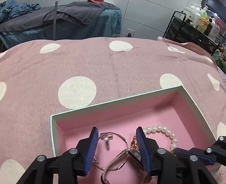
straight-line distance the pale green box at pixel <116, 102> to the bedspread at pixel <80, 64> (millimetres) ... 143
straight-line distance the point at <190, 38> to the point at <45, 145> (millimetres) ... 917
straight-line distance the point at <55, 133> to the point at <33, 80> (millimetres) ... 143
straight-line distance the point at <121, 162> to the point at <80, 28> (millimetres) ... 722
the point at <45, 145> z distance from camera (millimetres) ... 118
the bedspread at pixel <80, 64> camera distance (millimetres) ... 231
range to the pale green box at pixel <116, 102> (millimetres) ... 132
